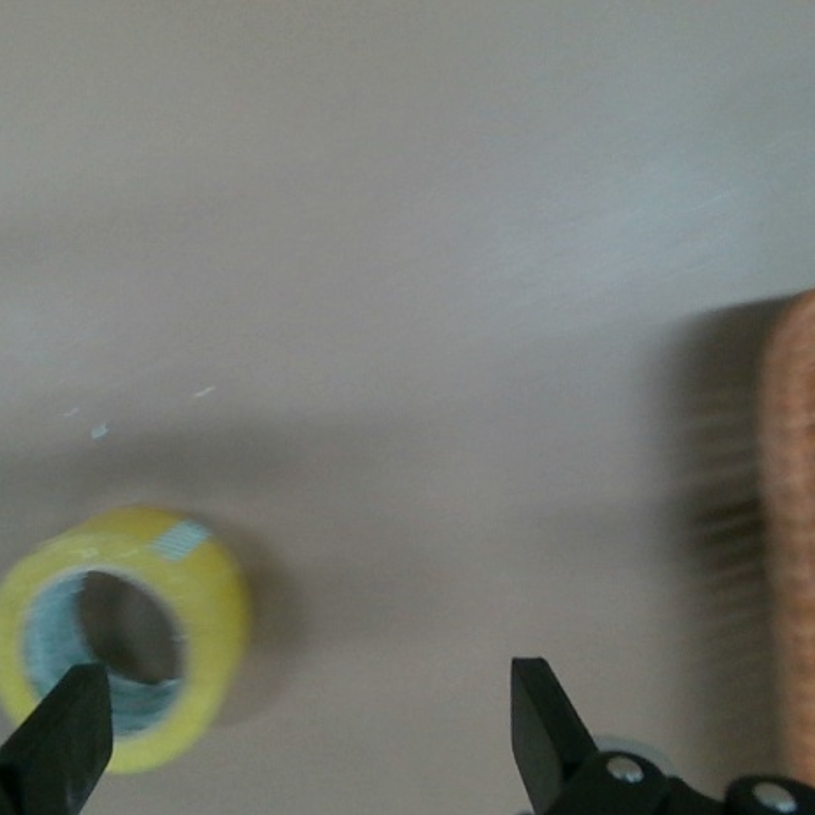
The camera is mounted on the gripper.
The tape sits 12.8 centimetres from the gripper's fingertips.
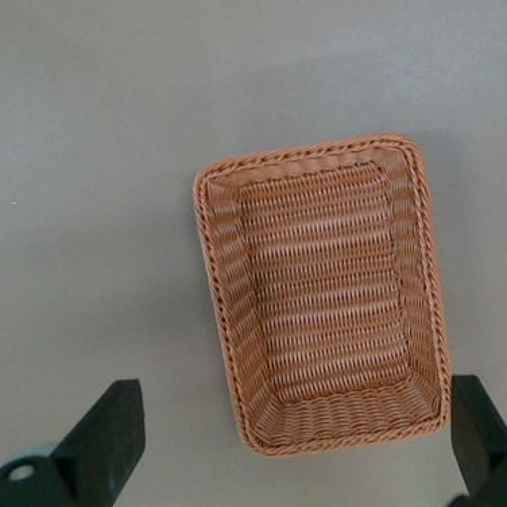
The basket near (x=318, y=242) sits 44.2 centimetres from the gripper's fingertips.
